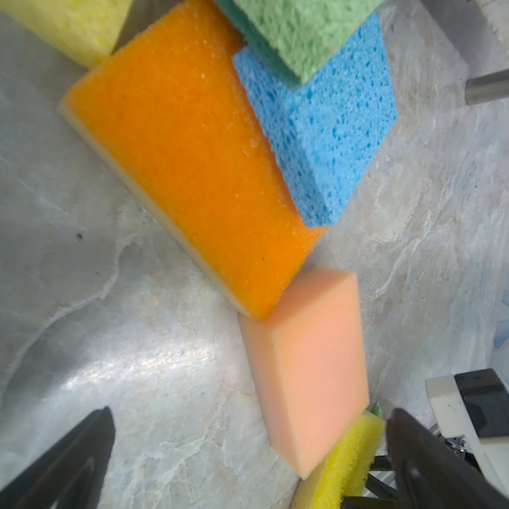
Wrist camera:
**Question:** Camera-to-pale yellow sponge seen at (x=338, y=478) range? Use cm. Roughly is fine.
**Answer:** 22

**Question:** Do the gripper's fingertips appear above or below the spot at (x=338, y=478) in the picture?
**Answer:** Above.

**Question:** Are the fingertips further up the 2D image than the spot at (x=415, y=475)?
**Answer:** Yes.

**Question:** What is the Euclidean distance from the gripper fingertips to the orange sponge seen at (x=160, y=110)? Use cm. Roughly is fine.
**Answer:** 10

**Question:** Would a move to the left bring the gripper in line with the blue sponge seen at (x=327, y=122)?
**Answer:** No.

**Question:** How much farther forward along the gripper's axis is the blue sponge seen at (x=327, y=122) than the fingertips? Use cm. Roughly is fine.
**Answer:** 8

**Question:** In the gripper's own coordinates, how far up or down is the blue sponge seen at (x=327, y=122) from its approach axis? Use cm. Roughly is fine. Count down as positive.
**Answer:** -8

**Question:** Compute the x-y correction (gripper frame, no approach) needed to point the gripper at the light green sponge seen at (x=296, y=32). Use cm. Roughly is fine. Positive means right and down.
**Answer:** (2, -11)

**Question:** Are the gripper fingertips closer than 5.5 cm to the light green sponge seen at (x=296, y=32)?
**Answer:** No.

